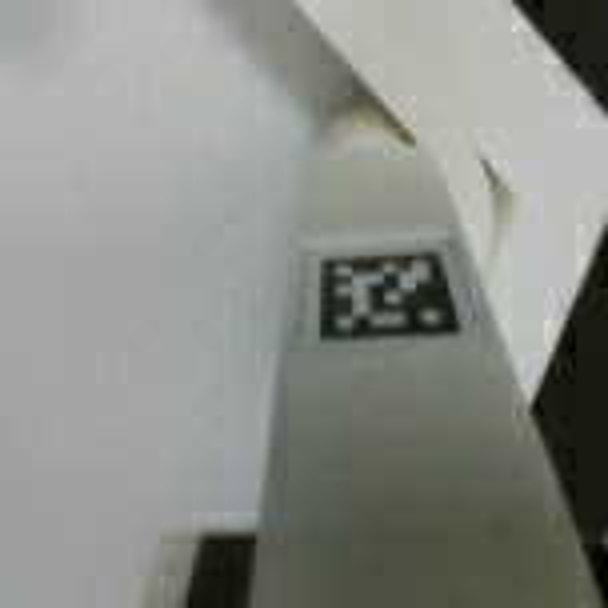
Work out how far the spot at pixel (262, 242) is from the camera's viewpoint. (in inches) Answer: 7.0 in
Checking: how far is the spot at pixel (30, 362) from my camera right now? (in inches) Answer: 7.4 in
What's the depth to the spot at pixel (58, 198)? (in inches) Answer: 7.0 in
